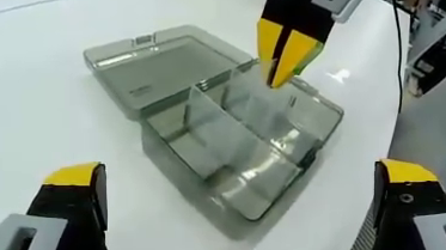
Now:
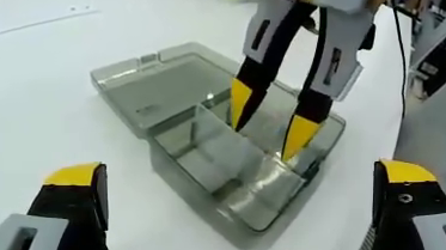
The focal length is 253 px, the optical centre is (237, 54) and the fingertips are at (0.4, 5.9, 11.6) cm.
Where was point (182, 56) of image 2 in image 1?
[178, 39]
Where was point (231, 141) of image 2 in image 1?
[225, 126]
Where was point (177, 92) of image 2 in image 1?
[171, 75]
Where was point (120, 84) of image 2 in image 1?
[114, 65]
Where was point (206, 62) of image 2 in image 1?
[202, 45]
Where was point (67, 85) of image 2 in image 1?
[61, 66]
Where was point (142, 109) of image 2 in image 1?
[136, 90]
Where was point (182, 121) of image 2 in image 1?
[175, 103]
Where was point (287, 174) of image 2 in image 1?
[282, 161]
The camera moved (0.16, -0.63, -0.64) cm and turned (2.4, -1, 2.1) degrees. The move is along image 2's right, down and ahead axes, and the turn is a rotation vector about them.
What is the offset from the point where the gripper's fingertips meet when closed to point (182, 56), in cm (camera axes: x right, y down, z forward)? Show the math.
In image 1: (178, 39)
Lens distortion: small
Without the rotation = (178, 39) rotated by (-2.4, 1, -2.1) degrees = (182, 52)
Parallax in y = 52 - 56 = -4 px, too small to triangulate
Depth: about 33.1 cm
Right of the camera: about -7.4 cm
Down from the camera: about 0.3 cm
From the fingertips = (right, down, depth) - fingertips = (-7.4, 0.3, 33.1) - (0.4, 5.9, 11.6) = (-7.8, -5.6, 21.5) cm
If I closed now, would that point be between the fingertips? no
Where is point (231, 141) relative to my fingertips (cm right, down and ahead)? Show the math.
In image 1: (225, 126)
Lens distortion: small
Without the rotation = (225, 126) rotated by (-2.4, 1, -2.1) degrees = (232, 138)
Parallax in y = 138 - 141 = -3 px, too small to triangulate
Depth: about 19.9 cm
Right of the camera: about -0.5 cm
Down from the camera: about 7.1 cm
From the fingertips = (right, down, depth) - fingertips = (-0.5, 7.1, 19.9) - (0.4, 5.9, 11.6) = (-0.9, 1.2, 8.3) cm
If I closed now, would that point be between the fingertips? no
